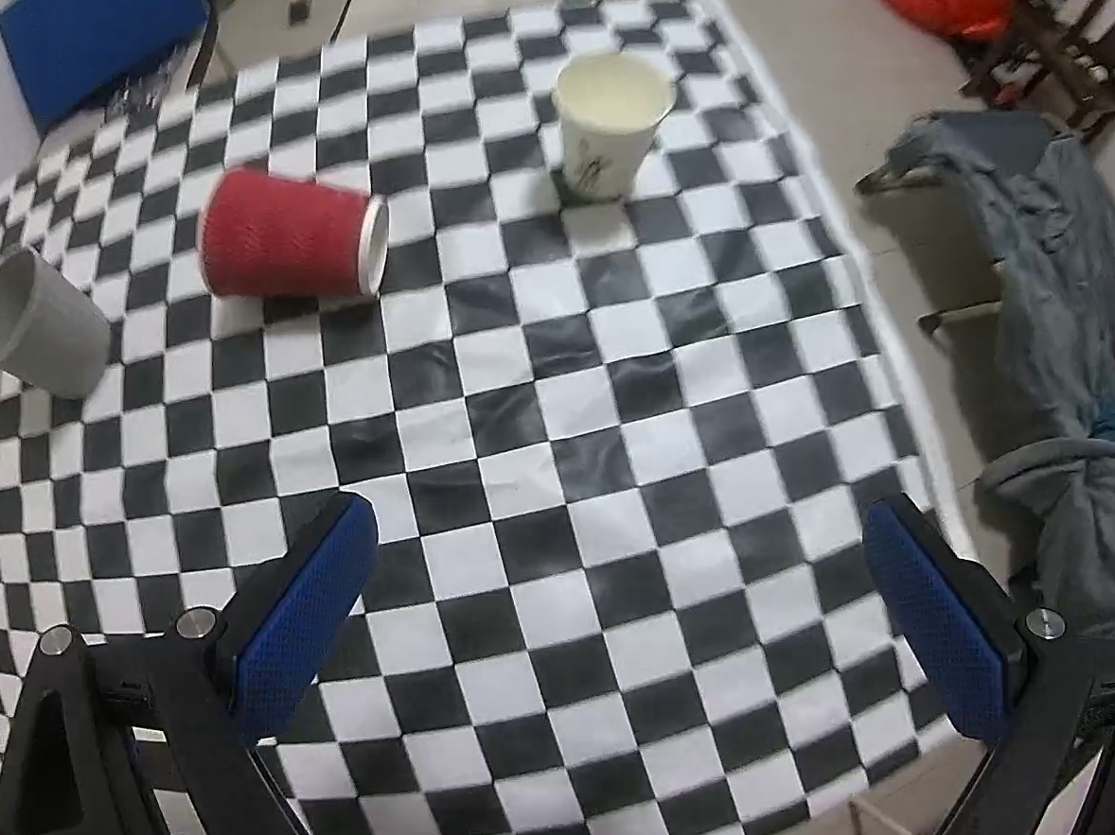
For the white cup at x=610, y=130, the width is 7.1 cm.
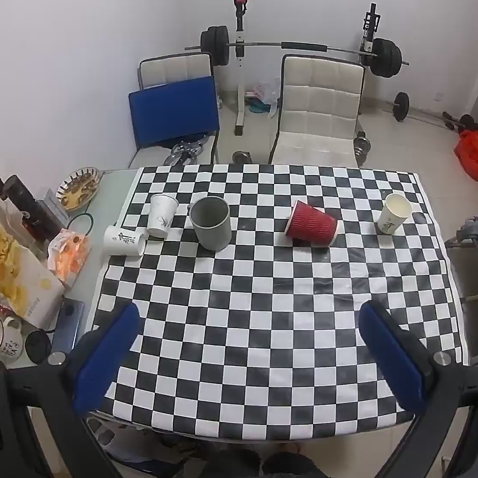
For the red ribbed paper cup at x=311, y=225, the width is 7.7 cm.
